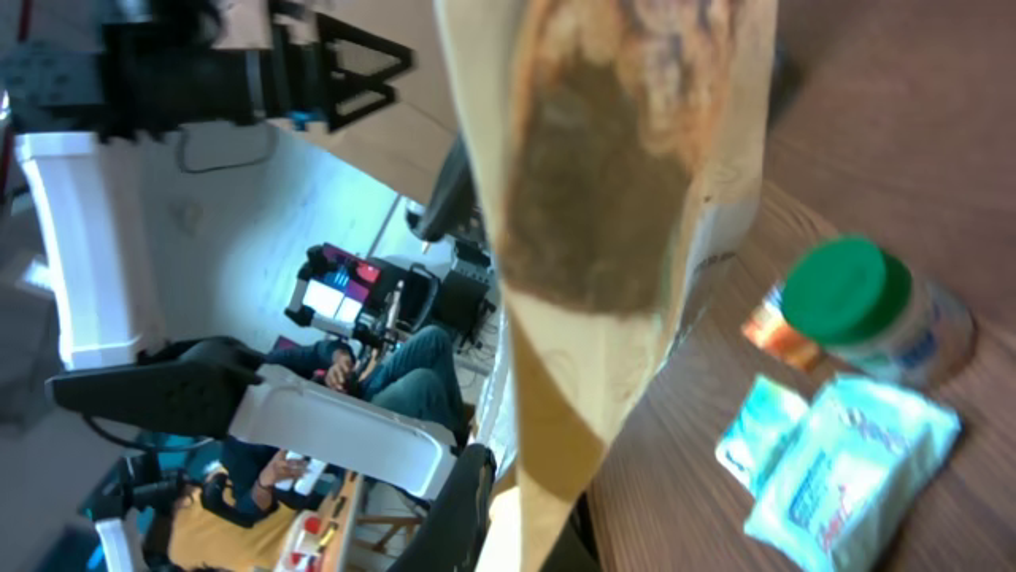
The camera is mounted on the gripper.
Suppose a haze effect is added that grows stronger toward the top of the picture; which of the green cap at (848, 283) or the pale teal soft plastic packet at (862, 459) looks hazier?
The green cap
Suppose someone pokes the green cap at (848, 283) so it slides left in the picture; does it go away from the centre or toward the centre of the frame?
Toward the centre
